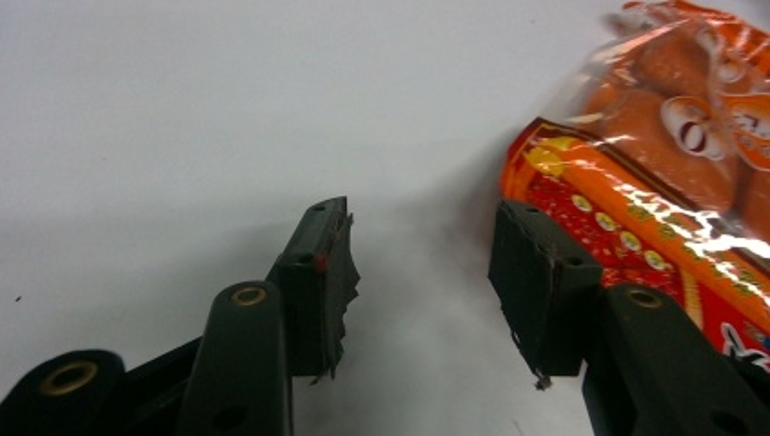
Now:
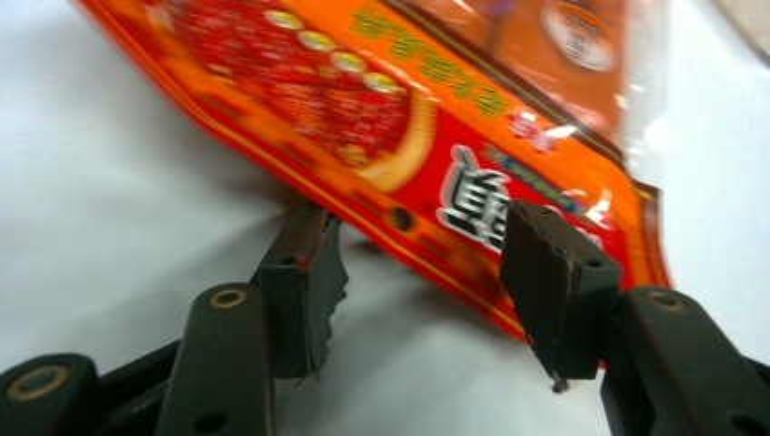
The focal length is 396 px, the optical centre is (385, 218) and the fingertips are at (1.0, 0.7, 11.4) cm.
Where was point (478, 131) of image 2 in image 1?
[735, 309]
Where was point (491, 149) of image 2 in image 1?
[747, 327]
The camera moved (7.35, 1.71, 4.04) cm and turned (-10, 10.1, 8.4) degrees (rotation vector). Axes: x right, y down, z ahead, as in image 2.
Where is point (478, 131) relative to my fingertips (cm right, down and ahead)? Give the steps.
In image 1: (735, 309)
Lens distortion: small
With the camera's turn undone = (735, 309) rotated by (10, -10.1, -8.4) degrees = (626, 192)
Parallax in x = 626 - 478 = 148 px
Pixels from centre = 626 - 385 = 241 px
Depth = (focal length * move right - pixels from centre * move ahead) / parallax = (396 * 7.35 - 241 * 4.04) / 148 = (2910.6 - 973.64) / 148 = 1936.96 / 148 = 13.1 cm
Right of the camera = (x - centre x) * depth / focal length = (478 - 385) * 13.1 / 396 = 3.1 cm
Down from the camera = (y - centre y) * depth / focal length = (131 - 218) * 13.1 / 396 = -2.9 cm
Offset = (right, down, depth) - fingertips = (3.1, -2.9, 13.1) - (1.0, 0.7, 11.4) = (2.1, -3.6, 1.7) cm
Is that point where the fingertips would close? no
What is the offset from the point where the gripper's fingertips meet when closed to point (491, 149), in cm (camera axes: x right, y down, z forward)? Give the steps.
In image 1: (747, 327)
Lens distortion: small
With the camera's turn undone = (747, 327) rotated by (10, -10.1, -8.4) degrees = (636, 205)
Parallax in x = 636 - 491 = 145 px
Pixels from centre = 636 - 385 = 251 px
Depth = (focal length * move right - pixels from centre * move ahead) / parallax = (396 * 7.35 - 251 * 4.04) / 145 = (2910.6 - 1014.04) / 145 = 1896.56 / 145 = 13.1 cm
Right of the camera = (x - centre x) * depth / focal length = (491 - 385) * 13.1 / 396 = 3.5 cm
Down from the camera = (y - centre y) * depth / focal length = (149 - 218) * 13.1 / 396 = -2.3 cm
Offset = (right, down, depth) - fingertips = (3.5, -2.3, 13.1) - (1.0, 0.7, 11.4) = (2.5, -3.0, 1.7) cm
Is that point where the fingertips would close? no
